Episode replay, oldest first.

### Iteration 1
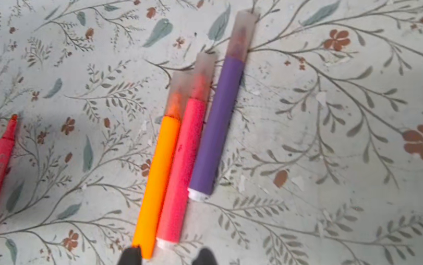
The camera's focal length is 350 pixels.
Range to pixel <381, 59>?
about 9.0 inches

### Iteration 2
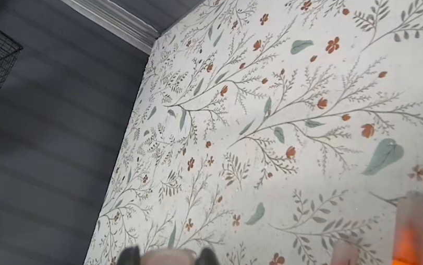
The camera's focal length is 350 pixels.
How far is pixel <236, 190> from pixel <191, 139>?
about 5.4 inches
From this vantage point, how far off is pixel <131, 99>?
about 32.9 inches
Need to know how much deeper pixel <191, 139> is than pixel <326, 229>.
about 8.5 inches

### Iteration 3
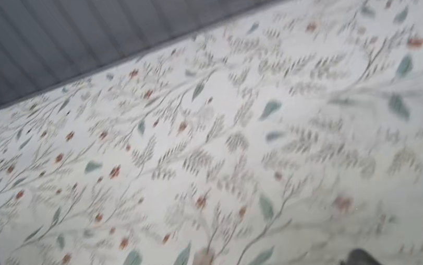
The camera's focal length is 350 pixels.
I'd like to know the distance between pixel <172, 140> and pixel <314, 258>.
about 8.5 inches
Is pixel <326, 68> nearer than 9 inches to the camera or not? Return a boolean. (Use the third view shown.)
false
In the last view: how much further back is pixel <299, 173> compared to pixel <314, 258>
about 2.0 inches
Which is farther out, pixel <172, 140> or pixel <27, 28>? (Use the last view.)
pixel <27, 28>
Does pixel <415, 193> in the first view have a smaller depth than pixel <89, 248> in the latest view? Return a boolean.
true
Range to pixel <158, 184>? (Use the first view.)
about 10.1 inches
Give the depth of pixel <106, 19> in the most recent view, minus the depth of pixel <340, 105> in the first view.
15.4 inches
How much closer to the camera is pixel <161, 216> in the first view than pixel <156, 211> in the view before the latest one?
10.7 inches
